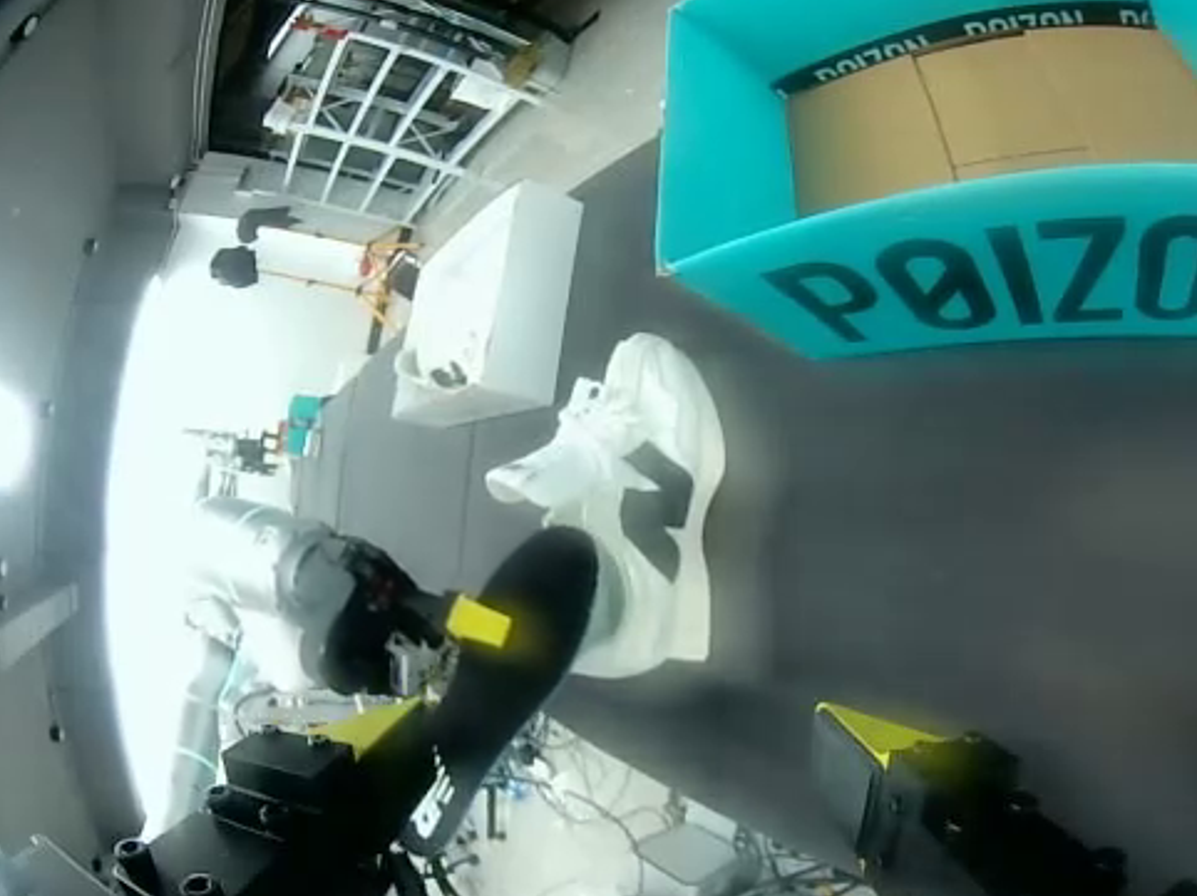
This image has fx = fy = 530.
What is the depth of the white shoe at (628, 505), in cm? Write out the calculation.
Actual size ~ 24.3 cm
Edges: (574, 389), (701, 658)
Apparent size = sqrt((701 - 574)**2 + (658 - 389)**2) = 297 px
Distance = focal length * actual size / apparent size = 530 * 24.3 / 297 = 43.4 cm
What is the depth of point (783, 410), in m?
0.378
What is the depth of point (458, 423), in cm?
83.3
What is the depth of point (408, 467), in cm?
105.2
